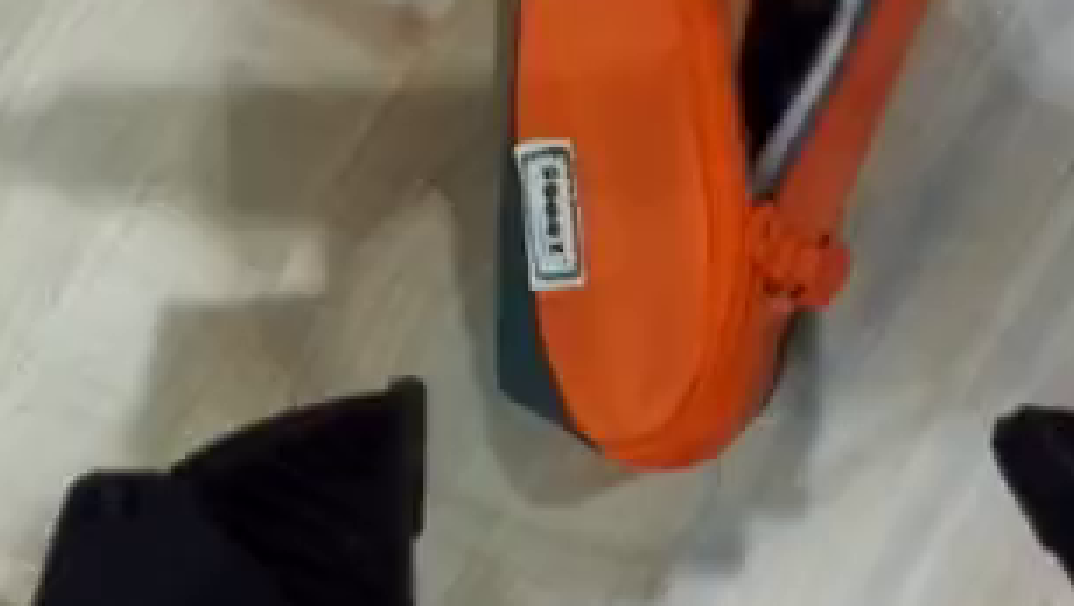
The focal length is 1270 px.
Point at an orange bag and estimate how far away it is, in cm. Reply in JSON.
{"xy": [683, 250], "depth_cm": 28.9}
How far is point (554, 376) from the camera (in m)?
0.337
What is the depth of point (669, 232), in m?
0.292
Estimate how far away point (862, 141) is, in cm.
30.6
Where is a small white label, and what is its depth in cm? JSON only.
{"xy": [543, 159], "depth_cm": 32.7}
